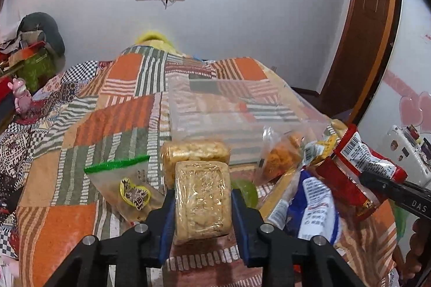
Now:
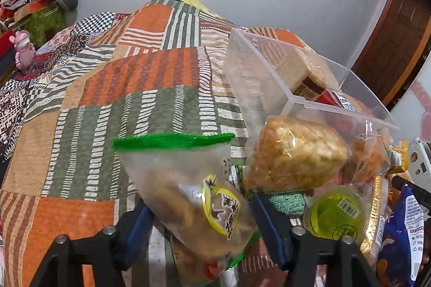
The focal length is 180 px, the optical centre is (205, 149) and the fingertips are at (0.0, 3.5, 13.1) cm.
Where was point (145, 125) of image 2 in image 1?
[113, 156]
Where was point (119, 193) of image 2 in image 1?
[98, 197]
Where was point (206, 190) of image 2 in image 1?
[122, 185]
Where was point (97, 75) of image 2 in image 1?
[85, 123]
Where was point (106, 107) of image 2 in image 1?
[91, 146]
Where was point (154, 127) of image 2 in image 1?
[117, 157]
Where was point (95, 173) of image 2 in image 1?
[86, 188]
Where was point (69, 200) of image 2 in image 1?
[69, 206]
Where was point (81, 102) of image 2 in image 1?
[75, 144]
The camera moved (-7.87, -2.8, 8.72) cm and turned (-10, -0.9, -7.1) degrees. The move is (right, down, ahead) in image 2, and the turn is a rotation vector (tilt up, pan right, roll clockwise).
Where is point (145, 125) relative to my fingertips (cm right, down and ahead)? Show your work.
Match in image 1: (113, 156)
Lens distortion: too large to triangulate
Estimated depth ≈ 16.4 cm
Right of the camera ≈ -5.7 cm
Down from the camera ≈ -2.2 cm
From the fingertips = (right, down, depth) − fingertips = (-5.7, -2.2, 16.4) − (0.0, 3.5, 13.1) = (-5.7, -5.7, 3.3) cm
Would the fingertips close on that exact spot? no
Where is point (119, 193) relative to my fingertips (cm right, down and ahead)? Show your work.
Match in image 1: (98, 197)
Lens distortion: too large to triangulate
Estimated depth ≈ 13.8 cm
Right of the camera ≈ -7.3 cm
Down from the camera ≈ 3.8 cm
From the fingertips = (right, down, depth) − fingertips = (-7.3, 3.8, 13.8) − (0.0, 3.5, 13.1) = (-7.3, 0.3, 0.7) cm
Would the fingertips close on that exact spot? no
